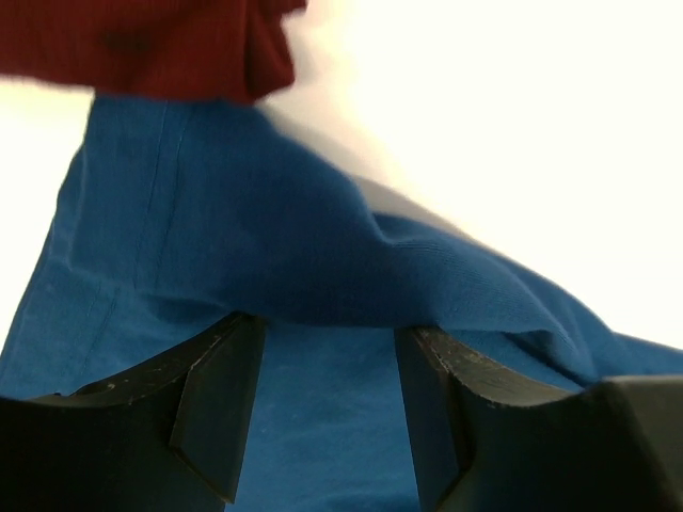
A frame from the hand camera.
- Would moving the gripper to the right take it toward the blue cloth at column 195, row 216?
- no
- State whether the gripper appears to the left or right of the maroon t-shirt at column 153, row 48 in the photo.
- right
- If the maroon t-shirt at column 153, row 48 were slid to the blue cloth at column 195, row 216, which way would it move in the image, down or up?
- down
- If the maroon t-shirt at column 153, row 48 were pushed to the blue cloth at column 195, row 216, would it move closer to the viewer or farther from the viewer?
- farther
